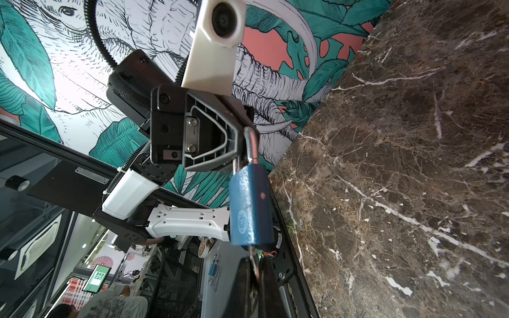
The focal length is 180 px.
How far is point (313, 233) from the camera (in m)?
0.39
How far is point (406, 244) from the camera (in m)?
0.25
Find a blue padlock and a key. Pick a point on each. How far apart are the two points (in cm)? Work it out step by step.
Blue padlock: pixel (249, 204), depth ≈ 8.5 cm
Key: pixel (254, 257), depth ≈ 8.5 cm
Offset across the image ≈ 2.4 cm
Depth offset = 8.5 - 8.5 = 0.0 cm
Total distance = sqrt(offset across the image^2 + depth offset^2) = sqrt(2.4^2 + 0.0^2) = 2.4 cm
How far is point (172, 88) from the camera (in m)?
0.15
